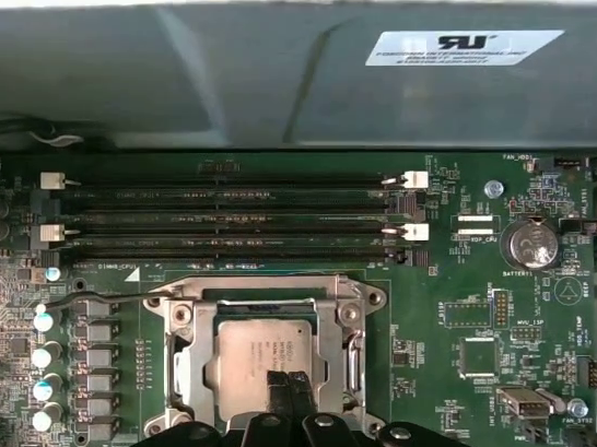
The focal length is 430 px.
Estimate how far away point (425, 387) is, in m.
0.185
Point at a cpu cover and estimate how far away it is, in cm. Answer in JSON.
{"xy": [252, 303], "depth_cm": 17.9}
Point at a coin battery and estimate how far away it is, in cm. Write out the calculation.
Pixel: (530, 244)
Edge pixels: (529, 218), (529, 270)
Span in the image = 270 - 218 = 52 px
Real span: about 2.2 cm
Depth = focal length * real span / span in the image = 430 * 2.2 / 52 = 18.2 cm
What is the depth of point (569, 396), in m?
0.185
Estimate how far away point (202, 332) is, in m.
0.173
